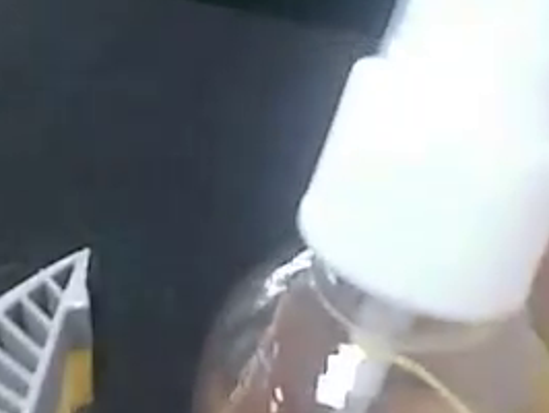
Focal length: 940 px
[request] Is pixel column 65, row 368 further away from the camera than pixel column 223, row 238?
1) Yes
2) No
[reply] 2) No
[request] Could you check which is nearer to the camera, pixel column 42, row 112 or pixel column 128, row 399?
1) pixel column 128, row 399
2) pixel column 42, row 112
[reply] 1) pixel column 128, row 399
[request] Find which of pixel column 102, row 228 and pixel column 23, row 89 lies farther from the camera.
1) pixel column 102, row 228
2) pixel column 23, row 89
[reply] 2) pixel column 23, row 89
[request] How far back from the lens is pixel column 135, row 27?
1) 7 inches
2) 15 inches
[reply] 2) 15 inches
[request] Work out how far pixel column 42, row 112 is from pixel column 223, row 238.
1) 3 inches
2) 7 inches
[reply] 1) 3 inches
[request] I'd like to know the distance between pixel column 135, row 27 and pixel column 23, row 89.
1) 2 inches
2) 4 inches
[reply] 1) 2 inches
